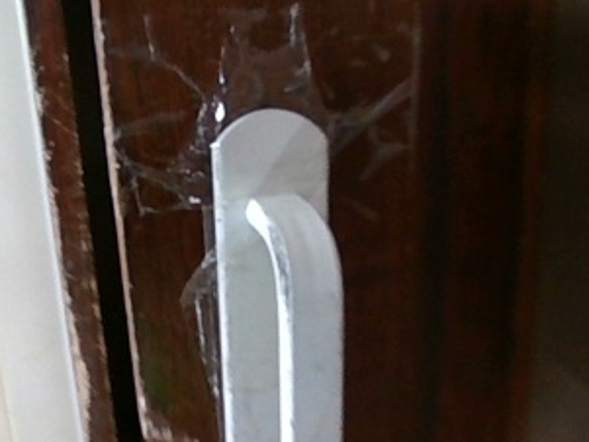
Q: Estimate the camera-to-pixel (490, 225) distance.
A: Approximately 35.0 cm.
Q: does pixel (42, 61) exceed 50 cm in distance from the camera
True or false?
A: false
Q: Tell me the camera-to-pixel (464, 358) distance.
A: It's roughly 36.6 cm from the lens.
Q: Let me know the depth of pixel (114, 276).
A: 30.8 cm from the camera.
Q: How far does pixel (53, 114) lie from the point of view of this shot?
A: It's 28.6 cm away.
